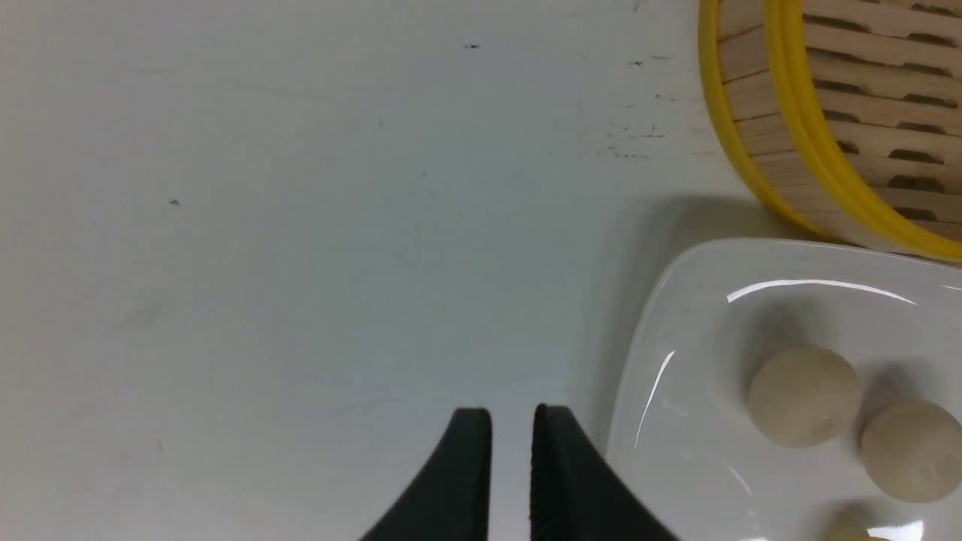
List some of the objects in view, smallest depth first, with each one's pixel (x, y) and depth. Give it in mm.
1. beige round object: [801, 397], 310 mm
2. yellow wooden basket: [843, 118], 323 mm
3. beige round object: [912, 451], 332 mm
4. white plate: [683, 439], 342 mm

